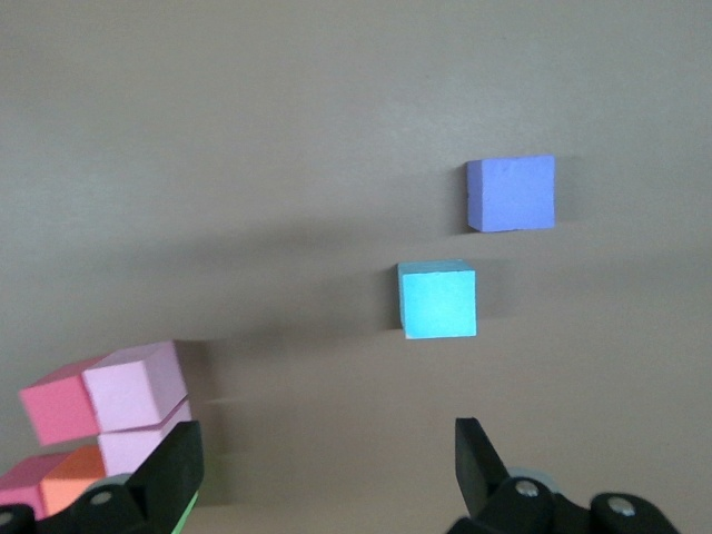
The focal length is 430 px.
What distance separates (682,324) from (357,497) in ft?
1.26

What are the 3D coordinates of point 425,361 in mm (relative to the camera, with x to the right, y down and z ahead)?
(69, 94, 441)

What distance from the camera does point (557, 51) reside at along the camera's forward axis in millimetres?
381

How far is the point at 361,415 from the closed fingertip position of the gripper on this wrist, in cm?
30.7

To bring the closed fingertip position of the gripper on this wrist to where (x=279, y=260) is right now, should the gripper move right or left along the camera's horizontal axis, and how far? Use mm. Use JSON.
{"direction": "left", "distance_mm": 67}

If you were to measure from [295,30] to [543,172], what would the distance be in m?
0.25

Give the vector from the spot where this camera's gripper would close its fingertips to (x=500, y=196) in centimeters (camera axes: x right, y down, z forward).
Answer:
(12.7, -11.9, 18.7)

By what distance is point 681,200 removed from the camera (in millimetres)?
401

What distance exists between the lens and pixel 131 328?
44.6cm

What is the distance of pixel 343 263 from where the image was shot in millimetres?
424

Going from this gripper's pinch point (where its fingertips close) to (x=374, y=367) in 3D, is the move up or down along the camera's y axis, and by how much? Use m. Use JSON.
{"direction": "down", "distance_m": 0.042}

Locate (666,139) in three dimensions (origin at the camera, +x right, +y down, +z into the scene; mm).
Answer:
(284, -119, 391)

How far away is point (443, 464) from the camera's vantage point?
0.46 meters

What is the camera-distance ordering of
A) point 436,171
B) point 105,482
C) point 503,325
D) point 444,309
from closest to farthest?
point 105,482 < point 444,309 < point 436,171 < point 503,325

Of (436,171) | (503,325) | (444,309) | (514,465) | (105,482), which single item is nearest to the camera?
(105,482)

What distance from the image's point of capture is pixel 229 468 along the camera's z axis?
0.47m

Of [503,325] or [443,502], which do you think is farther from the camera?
[443,502]

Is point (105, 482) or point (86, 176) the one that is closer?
point (105, 482)

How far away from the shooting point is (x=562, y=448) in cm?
45.4

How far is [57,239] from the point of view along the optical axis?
430mm

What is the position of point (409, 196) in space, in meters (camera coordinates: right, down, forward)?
(0.049, -0.069, 0.410)

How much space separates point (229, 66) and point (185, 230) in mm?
161

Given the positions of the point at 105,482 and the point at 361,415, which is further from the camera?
the point at 361,415

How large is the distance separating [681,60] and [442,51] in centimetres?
21.2

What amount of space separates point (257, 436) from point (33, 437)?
252 mm

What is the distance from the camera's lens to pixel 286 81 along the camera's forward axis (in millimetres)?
394

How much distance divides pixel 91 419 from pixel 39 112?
0.30 metres
